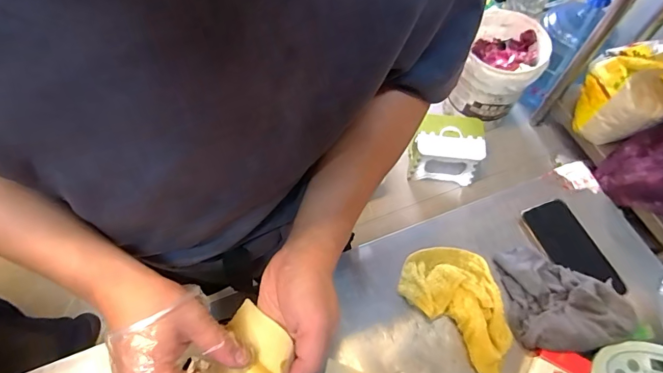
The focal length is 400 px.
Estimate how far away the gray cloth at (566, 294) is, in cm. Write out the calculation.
Endpoints: (492, 262), (639, 325)
Actual span ≈ 22.2 cm
Span in pixels = sqrt((639 - 492)^2 + (325 - 262)^2) = 160 px
Distance from the camera = focal length * actual span / span in pixels = 400 * 22.2 / 160 = 55.5 cm
